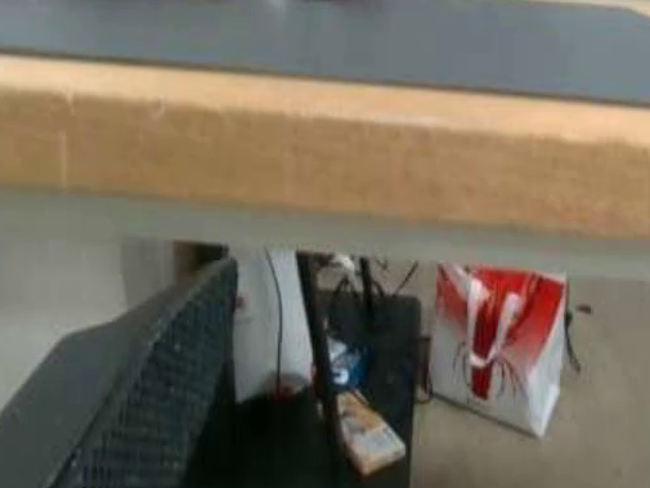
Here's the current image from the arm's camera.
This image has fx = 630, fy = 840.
Operator: Which sits further from the lens, point x=327, y=171 or point x=46, y=215?
A. point x=46, y=215
B. point x=327, y=171
Robot: A
Operator: What is the depth value of point x=290, y=480?
A. 221 cm
B. 114 cm
Robot: B
Operator: Which is further off, point x=71, y=258 or point x=364, y=352?
A. point x=71, y=258
B. point x=364, y=352
Robot: B
